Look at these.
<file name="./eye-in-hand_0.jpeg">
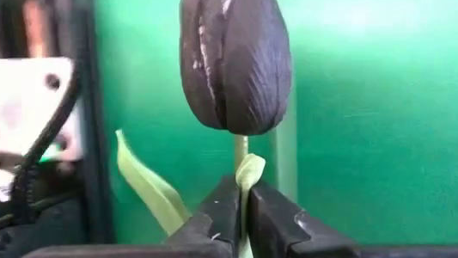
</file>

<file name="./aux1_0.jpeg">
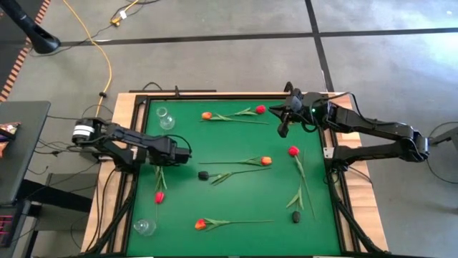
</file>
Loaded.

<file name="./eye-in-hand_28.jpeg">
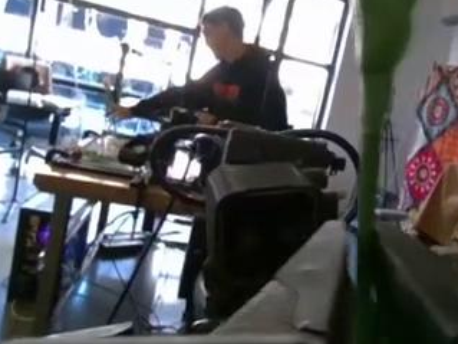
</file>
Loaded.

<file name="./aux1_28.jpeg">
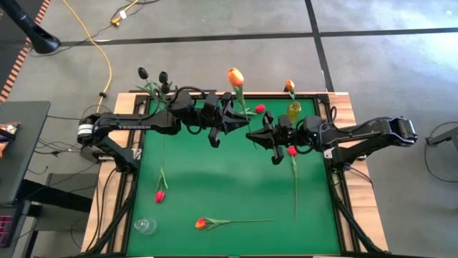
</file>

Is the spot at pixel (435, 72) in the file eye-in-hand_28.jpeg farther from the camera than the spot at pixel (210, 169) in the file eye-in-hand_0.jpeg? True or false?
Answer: True
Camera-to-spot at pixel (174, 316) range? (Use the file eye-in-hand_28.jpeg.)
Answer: 237.1 cm
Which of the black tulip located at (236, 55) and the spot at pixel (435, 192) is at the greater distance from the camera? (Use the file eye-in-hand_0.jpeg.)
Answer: The spot at pixel (435, 192)
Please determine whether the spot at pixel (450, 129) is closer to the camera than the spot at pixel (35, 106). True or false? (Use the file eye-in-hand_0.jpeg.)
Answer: True
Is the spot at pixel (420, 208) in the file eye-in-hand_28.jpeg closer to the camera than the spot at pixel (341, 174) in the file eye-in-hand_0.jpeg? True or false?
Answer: False
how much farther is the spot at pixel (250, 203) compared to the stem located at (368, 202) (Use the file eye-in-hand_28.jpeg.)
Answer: 10.9 cm
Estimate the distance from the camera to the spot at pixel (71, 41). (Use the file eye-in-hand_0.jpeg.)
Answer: 14.0 cm
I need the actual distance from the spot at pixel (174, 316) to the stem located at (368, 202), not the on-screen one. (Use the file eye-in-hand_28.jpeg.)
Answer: 240.0 cm
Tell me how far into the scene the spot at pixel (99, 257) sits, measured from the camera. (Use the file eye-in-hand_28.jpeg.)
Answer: 272.9 cm
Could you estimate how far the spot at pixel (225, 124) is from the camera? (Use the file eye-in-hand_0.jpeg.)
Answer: 9.1 cm
